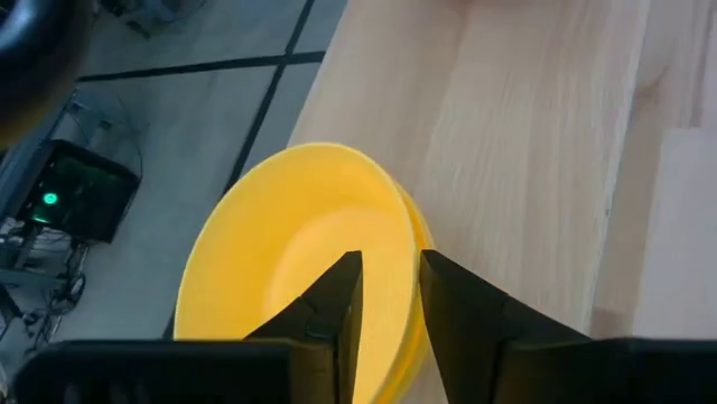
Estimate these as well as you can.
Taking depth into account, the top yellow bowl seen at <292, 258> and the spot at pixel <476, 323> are 0.128 meters apart.
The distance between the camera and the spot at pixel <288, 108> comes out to 1.842 meters.
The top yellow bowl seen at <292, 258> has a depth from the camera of 0.183 meters.
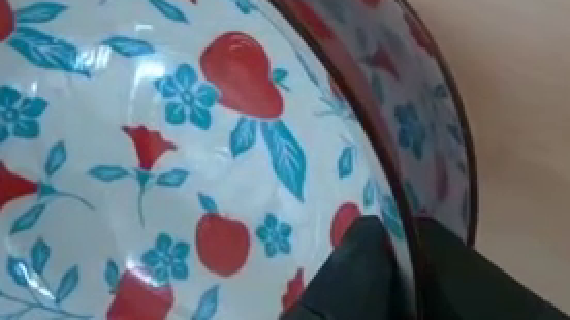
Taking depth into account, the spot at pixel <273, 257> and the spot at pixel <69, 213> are 0.052 meters apart.
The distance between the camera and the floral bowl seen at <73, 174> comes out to 0.165 meters.
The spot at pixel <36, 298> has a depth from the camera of 0.163 meters.
